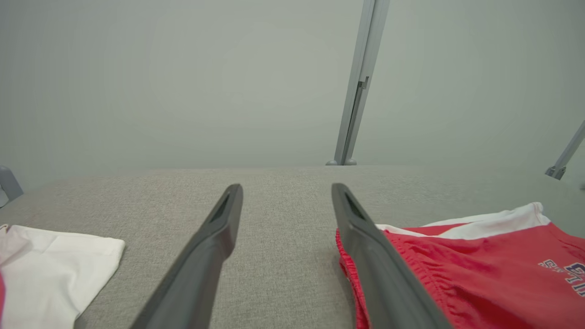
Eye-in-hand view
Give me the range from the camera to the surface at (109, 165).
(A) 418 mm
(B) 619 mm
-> B
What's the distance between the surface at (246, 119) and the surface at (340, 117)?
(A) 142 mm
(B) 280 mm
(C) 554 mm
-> B
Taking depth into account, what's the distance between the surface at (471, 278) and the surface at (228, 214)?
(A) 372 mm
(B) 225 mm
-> B
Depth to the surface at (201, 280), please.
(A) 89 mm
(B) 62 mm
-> B
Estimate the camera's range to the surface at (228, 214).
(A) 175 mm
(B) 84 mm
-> B
